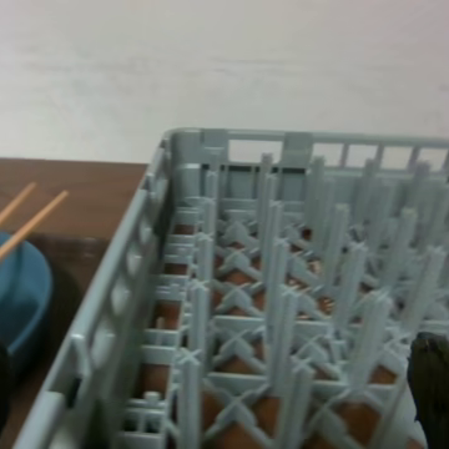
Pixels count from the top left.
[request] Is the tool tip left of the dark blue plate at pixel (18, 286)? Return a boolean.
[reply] false
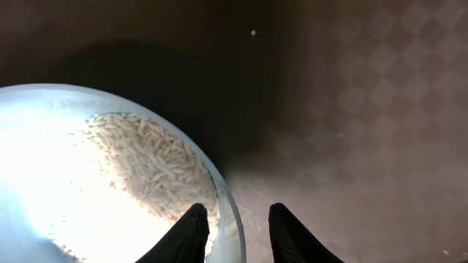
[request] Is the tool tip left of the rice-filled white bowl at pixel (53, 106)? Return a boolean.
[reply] false
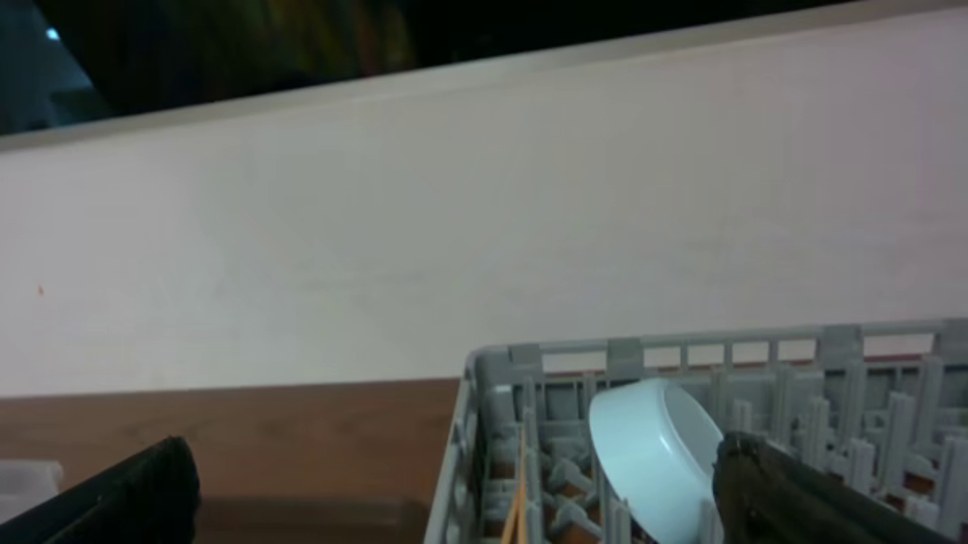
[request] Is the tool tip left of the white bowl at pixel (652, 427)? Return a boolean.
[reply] true
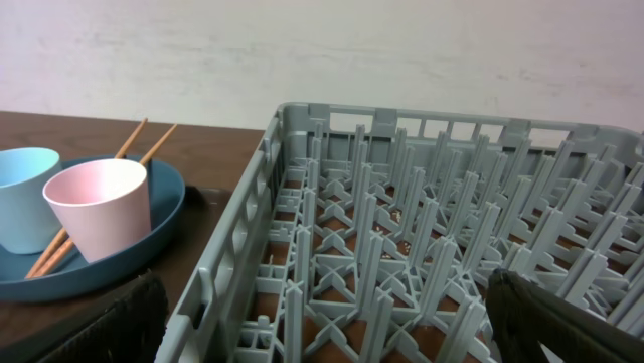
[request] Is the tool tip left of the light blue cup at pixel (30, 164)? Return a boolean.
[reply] false
